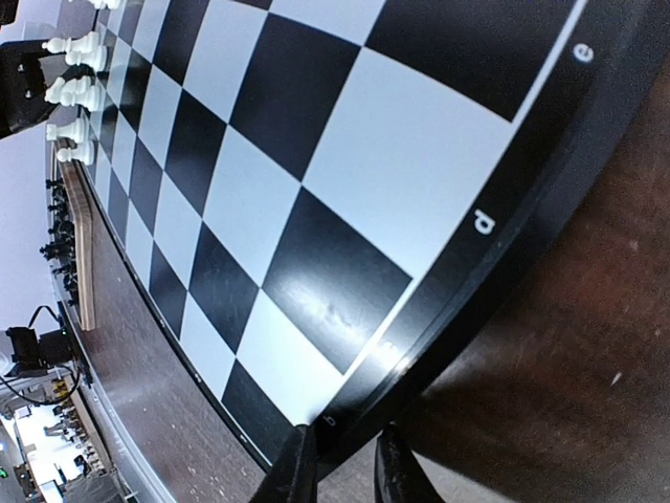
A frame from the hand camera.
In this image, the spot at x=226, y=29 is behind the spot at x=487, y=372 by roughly 0.026 m.
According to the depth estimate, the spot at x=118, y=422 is 0.404 m from the camera.
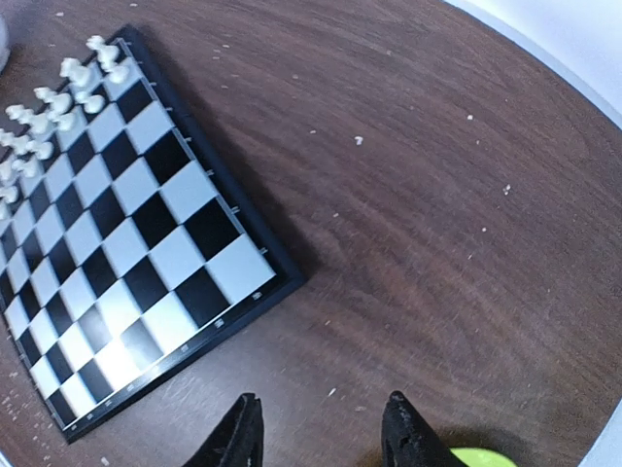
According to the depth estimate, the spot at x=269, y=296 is 0.197 m from the camera.
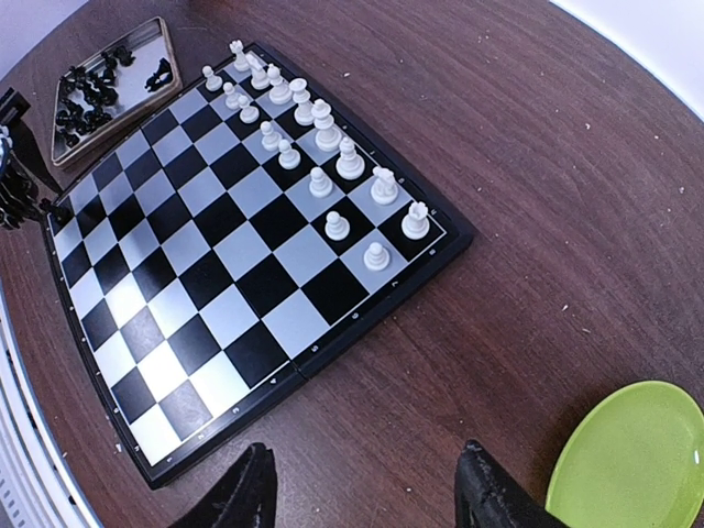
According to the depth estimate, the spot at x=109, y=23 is 0.400 m from the camera.
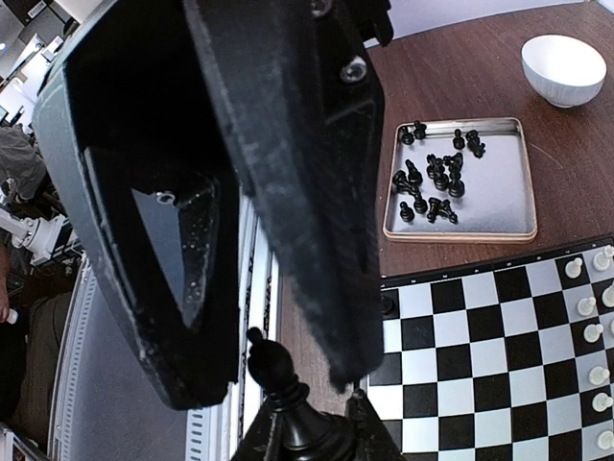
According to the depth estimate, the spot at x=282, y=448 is 0.065 m from the camera.
